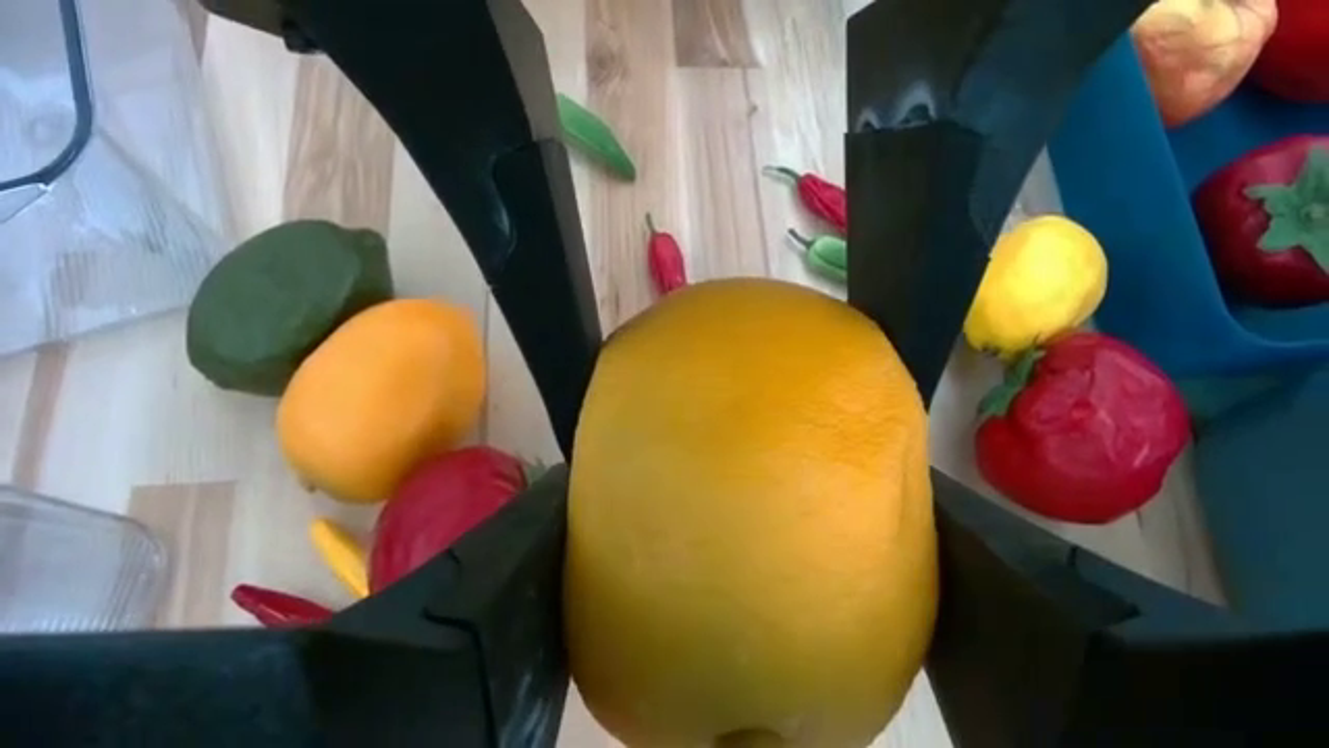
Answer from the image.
[request] To carry the red pepper at (1082, 435) over to the orange-yellow fruit at (750, 574), should the arm head toward the right side of the frame?
[reply] No
[request] If the image were flipped left-to-right, on which side of the green fruit at (306, 273) would the orange-yellow fruit at (750, 574) be, right or left?
[reply] Left
[request] Suppose the robot wants the red pepper at (1082, 435) dead centre in its view. Should it rotate the camera left or right?
[reply] Right
[request] Would the orange fruit at (381, 404) have a smaller row number than the orange-yellow fruit at (750, 574) in an image array where row 0 is the top?
[reply] Yes
[request] With the gripper at the image centre, which of its sides is more likely to bump the orange fruit at (381, 404), right or left?
[reply] Left
[request] If a photographer sorted just the orange fruit at (381, 404) and the orange-yellow fruit at (750, 574) into near and far layers, would the orange-yellow fruit at (750, 574) go in the foreground or the background?
[reply] The foreground
